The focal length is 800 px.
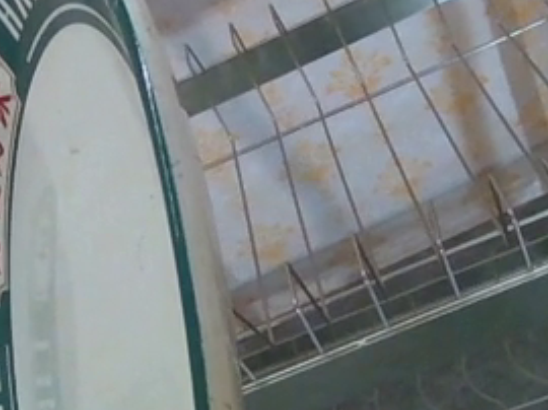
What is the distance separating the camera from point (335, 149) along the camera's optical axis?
2.313 ft

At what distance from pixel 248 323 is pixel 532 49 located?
37.3 cm

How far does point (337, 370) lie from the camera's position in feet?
1.040

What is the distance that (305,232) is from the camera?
761 mm

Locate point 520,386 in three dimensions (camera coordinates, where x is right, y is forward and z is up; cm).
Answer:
(18.9, 62.4, -13.9)

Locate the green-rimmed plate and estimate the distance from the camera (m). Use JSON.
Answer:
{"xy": [96, 287], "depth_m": 0.178}

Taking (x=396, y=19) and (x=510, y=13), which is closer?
(x=396, y=19)

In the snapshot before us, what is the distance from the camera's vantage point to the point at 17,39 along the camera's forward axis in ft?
0.575

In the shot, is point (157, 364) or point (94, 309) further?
point (94, 309)

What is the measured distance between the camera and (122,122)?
0.148 m

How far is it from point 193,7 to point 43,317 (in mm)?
425

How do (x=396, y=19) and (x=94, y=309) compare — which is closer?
(x=94, y=309)

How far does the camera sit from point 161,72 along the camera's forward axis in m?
0.087

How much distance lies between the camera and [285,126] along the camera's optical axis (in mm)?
680

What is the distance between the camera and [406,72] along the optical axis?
670mm

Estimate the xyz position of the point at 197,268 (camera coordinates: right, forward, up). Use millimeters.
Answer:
(-8, 79, -6)

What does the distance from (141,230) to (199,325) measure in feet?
0.260

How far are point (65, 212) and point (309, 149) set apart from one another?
1.722 ft
